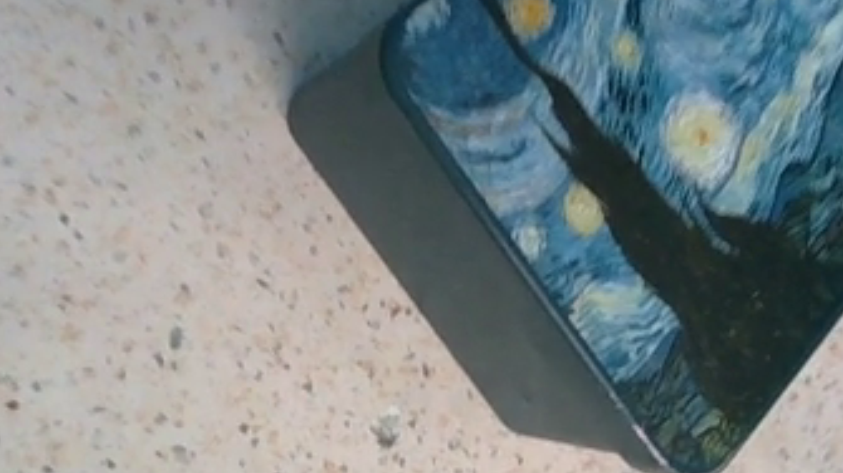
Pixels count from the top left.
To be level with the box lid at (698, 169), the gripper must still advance 138 millimetres.
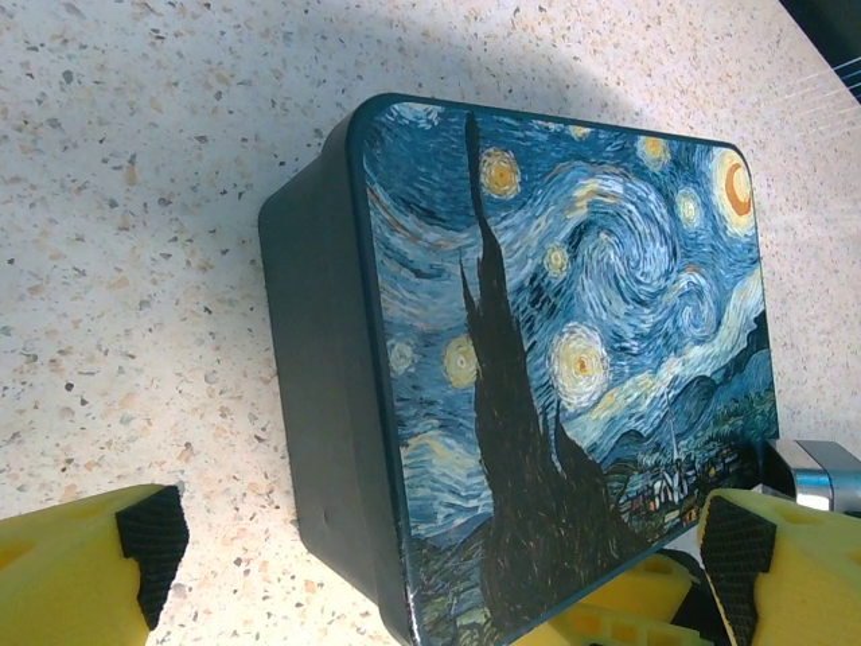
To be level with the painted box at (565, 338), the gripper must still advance 55 millimetres.
